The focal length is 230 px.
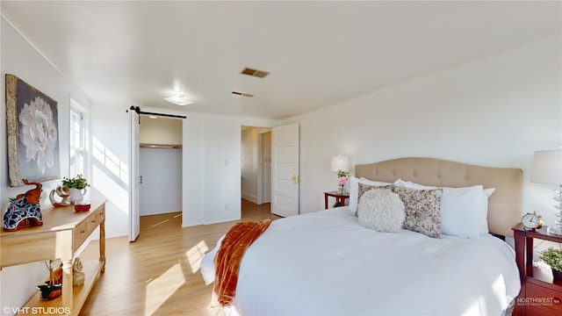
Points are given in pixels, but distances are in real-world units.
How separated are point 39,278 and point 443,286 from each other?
309 centimetres

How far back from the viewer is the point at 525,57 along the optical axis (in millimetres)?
2057

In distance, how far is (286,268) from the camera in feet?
4.52

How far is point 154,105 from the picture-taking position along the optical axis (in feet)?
13.8

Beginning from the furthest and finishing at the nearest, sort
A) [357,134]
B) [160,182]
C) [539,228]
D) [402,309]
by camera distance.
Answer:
[160,182]
[357,134]
[539,228]
[402,309]

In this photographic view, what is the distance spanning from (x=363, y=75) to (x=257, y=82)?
129 cm

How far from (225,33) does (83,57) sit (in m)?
1.53

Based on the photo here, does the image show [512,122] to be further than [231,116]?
No

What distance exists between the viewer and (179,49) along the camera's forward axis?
2.08m

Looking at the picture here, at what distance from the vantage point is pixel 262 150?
23.9 feet

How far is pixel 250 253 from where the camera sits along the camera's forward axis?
1.66 metres

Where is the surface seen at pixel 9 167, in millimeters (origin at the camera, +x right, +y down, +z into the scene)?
(-1923, 65, 1631)

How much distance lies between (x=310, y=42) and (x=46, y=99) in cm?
249

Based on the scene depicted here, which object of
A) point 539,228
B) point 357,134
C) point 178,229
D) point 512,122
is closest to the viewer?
point 539,228

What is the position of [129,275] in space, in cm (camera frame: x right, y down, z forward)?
(-175, 135, 266)

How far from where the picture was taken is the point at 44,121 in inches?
82.3

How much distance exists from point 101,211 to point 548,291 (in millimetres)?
4032

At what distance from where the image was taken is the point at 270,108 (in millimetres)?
4395

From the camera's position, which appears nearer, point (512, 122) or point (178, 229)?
point (512, 122)

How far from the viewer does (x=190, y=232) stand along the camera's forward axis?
4227mm

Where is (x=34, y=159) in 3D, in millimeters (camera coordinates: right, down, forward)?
(-2046, 11, 1914)

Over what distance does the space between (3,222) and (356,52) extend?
9.67ft

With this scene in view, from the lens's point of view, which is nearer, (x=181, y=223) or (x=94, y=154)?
(x=94, y=154)
